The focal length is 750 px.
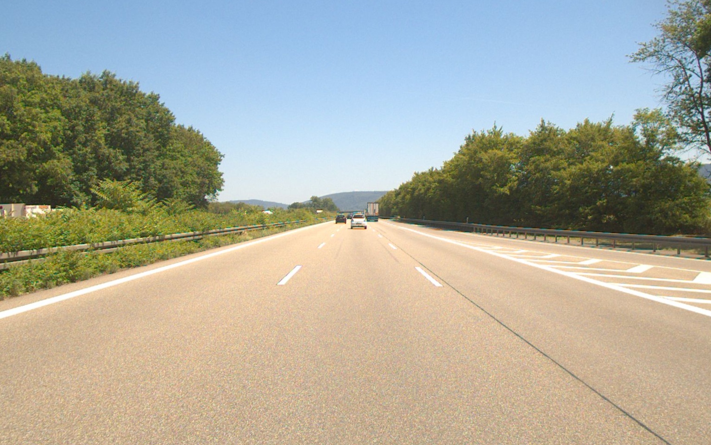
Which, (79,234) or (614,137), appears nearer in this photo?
(79,234)

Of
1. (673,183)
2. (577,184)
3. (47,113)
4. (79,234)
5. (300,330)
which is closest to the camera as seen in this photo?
(300,330)

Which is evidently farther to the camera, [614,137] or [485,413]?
[614,137]

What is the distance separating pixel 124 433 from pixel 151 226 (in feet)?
66.7

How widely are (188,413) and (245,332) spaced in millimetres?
3960

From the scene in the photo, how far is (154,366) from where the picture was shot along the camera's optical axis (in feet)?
24.6

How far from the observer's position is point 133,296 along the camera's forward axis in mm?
13847

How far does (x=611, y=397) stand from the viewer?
642 centimetres

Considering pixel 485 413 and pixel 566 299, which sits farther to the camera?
pixel 566 299

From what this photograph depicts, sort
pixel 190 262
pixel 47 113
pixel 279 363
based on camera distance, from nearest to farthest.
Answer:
pixel 279 363 < pixel 190 262 < pixel 47 113

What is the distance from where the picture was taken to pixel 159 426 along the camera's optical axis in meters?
5.53

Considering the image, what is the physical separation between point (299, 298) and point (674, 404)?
27.9ft

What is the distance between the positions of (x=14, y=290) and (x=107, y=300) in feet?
6.90

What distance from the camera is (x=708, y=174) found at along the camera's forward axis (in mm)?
52658

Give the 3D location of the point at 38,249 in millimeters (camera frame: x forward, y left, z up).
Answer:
(16067, 6745, -543)

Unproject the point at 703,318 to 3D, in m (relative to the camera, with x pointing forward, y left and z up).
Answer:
(11.21, -5.26, -1.38)

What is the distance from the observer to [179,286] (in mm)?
15675

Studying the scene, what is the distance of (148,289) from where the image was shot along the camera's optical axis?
15078 mm

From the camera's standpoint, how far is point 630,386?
6.72 meters

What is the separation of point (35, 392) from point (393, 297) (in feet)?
27.1

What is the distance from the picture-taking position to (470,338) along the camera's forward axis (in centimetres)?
936

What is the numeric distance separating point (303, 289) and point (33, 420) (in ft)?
32.4

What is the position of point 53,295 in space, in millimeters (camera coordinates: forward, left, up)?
(13793, 5499, -1272)
